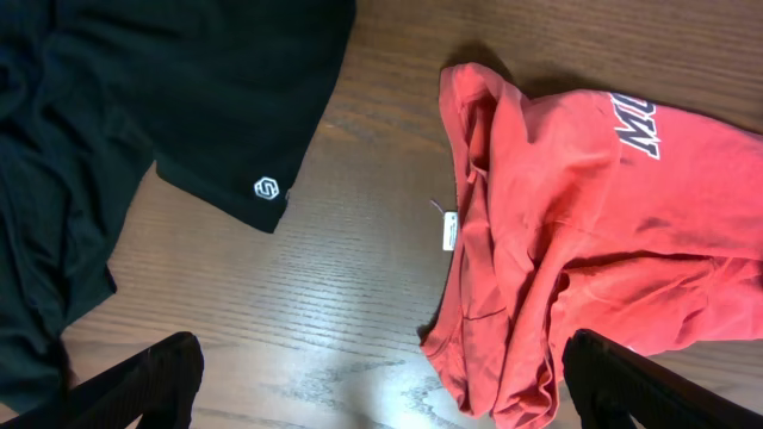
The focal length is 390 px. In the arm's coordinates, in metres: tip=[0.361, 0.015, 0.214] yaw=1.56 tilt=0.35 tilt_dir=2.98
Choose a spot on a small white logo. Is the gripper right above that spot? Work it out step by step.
Small white logo: at (266, 186)
Going straight down, the gripper lands at: (368, 224)
Offset right in the picture ≈ -0.079 m
Offset up in the picture ≈ 0.031 m
Picture right, in the arm's axes = (cos(yaw), sin(yaw)) = (cos(1.56), sin(1.56)) = (0.011, 1.000)
Picture up, in the arm's axes = (-sin(yaw), cos(yaw)) = (-1.000, 0.011)
Move = offset right × picture right + offset up × picture up = -0.079 × (0.011, 1.000) + 0.031 × (-1.000, 0.011) = (-0.032, -0.079) m
Target = tip + move = (0.361, 0.015) + (-0.032, -0.079) = (0.329, -0.064) m
Length of the move = √((-0.032)² + (-0.079)²) = 0.085 m
Lined up (within 0.02 m)? 0.085 ≥ 0.02, so no
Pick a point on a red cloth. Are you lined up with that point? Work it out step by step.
Red cloth: at (610, 185)
Going straight down, the gripper lands at: (368, 224)
Offset right in the picture ≈ 0.187 m
Offset up in the picture ≈ 0.036 m
Picture right, in the arm's axes = (cos(yaw), sin(yaw)) = (cos(1.56), sin(1.56)) = (0.011, 1.000)
Picture up, in the arm's axes = (-sin(yaw), cos(yaw)) = (-1.000, 0.011)
Move = offset right × picture right + offset up × picture up = 0.187 × (0.011, 1.000) + 0.036 × (-1.000, 0.011) = (-0.034, 0.187) m
Target = tip + move = (0.361, 0.015) + (-0.034, 0.187) = (0.327, 0.202) m
Length of the move = √((-0.034)² + 0.187²) = 0.190 m
Lined up (within 0.02 m)? 0.190 ≥ 0.02, so no
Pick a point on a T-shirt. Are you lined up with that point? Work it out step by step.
T-shirt: at (186, 84)
Going straight down, the gripper lands at: (368, 224)
Offset right in the picture ≈ -0.135 m
Offset up in the picture ≈ 0.107 m
Picture right, in the arm's axes = (cos(yaw), sin(yaw)) = (cos(1.56), sin(1.56)) = (0.011, 1.000)
Picture up, in the arm's axes = (-sin(yaw), cos(yaw)) = (-1.000, 0.011)
Move = offset right × picture right + offset up × picture up = -0.135 × (0.011, 1.000) + 0.107 × (-1.000, 0.011) = (-0.108, -0.134) m
Target = tip + move = (0.361, 0.015) + (-0.108, -0.134) = (0.253, -0.119) m
Length of the move = √((-0.108)² + (-0.134)²) = 0.172 m
Lined up (within 0.02 m)? 0.172 ≥ 0.02, so no
